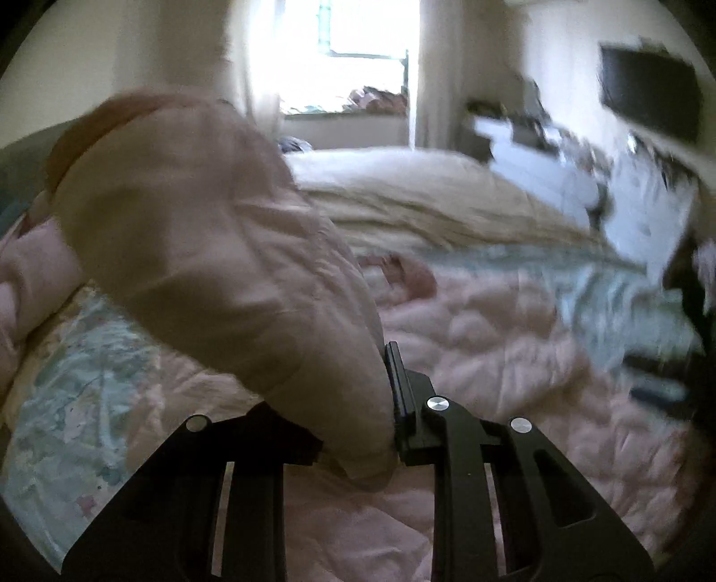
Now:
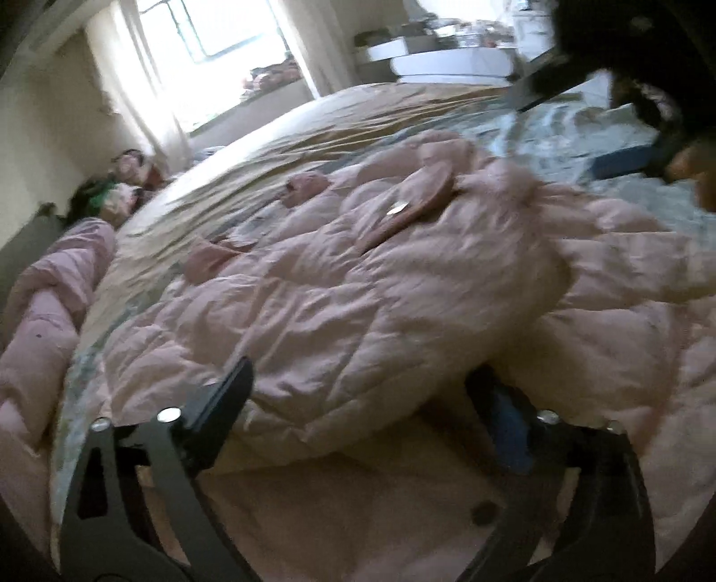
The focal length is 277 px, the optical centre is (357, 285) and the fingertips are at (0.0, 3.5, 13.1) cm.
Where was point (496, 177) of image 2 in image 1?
[563, 358]
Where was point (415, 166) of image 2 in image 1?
[510, 313]
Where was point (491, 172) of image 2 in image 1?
[561, 349]
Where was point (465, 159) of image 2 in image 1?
[547, 325]
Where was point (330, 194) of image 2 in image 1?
[445, 309]
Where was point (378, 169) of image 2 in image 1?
[483, 302]
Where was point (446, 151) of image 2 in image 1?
[537, 311]
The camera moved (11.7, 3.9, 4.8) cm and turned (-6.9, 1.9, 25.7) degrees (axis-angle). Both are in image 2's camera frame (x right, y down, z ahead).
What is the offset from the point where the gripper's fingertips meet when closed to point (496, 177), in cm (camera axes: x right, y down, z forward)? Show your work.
Same point in image 1: (563, 358)
Lens distortion: too large to triangulate
Depth: about 21.2 cm
Right of the camera: about 12.5 cm
Down from the camera: about -9.7 cm
Offset = (right, down, depth) - fingertips = (12.5, -9.7, 21.2) - (0.0, 3.5, 13.1) = (12.5, -13.2, 8.1) cm
If I closed now, would that point be between the fingertips? no
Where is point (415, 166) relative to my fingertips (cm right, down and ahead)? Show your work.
Same point in image 1: (510, 313)
Lens distortion: too large to triangulate
Depth: about 27.8 cm
Right of the camera: about 6.4 cm
Down from the camera: about -13.0 cm
Offset = (right, down, depth) - fingertips = (6.4, -13.0, 27.8) - (0.0, 3.5, 13.1) = (6.4, -16.5, 14.7) cm
If I closed now, would that point be between the fingertips? no
